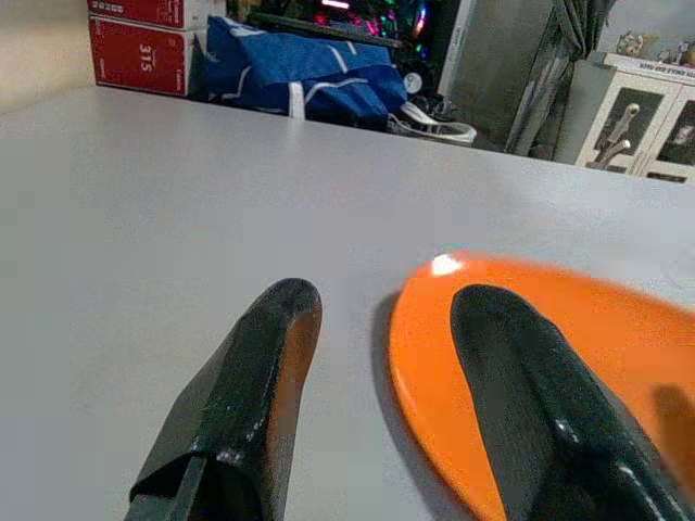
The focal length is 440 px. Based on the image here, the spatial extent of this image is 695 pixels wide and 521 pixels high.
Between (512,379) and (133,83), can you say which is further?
(133,83)

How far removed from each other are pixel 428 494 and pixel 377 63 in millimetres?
791

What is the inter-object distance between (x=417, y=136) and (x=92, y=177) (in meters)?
0.60

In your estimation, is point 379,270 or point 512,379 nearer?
point 512,379

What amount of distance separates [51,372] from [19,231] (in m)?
0.16

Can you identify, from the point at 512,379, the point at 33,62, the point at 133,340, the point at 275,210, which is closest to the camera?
the point at 512,379

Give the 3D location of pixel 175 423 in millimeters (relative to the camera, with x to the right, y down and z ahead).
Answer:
(-26, 24, 65)

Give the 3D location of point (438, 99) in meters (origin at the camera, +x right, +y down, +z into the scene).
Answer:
(0.205, -0.384, 1.057)

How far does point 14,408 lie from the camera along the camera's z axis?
0.20 meters

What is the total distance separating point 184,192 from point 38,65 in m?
0.39

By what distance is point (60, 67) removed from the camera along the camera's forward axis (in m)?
0.66

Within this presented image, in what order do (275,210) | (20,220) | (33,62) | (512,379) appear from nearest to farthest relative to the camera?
(512,379) → (20,220) → (275,210) → (33,62)

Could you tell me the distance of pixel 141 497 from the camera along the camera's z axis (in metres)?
0.06

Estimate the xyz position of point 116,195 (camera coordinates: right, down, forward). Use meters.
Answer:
(-0.212, -0.057, 0.395)

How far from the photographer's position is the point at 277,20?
1090mm

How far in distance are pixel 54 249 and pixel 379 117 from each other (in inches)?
25.54

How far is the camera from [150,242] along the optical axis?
0.34 metres

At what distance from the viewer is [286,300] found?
89 mm

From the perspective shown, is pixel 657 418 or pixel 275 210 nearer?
pixel 657 418

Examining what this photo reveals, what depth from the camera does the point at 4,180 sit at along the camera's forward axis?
38.6 centimetres

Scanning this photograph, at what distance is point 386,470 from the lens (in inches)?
7.76

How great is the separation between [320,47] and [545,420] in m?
0.82

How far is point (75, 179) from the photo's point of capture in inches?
16.25
